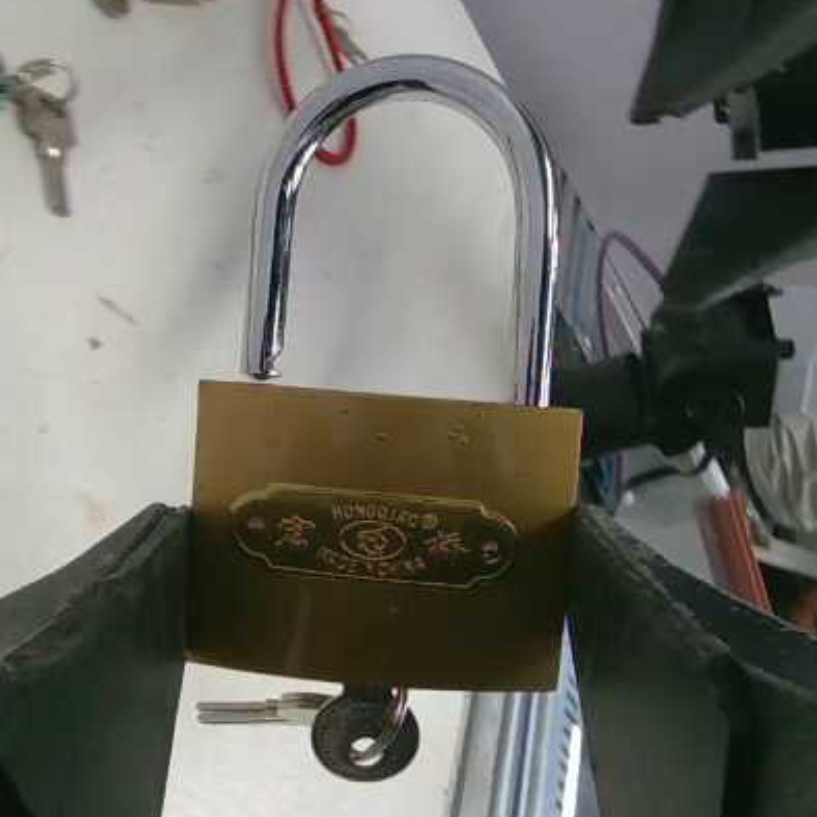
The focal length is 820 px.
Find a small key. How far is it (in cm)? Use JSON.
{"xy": [42, 115], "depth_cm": 25.0}
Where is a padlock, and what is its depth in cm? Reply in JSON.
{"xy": [378, 542], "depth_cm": 13.6}
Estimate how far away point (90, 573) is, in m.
0.11
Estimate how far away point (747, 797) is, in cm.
6.9
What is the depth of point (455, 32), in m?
0.59
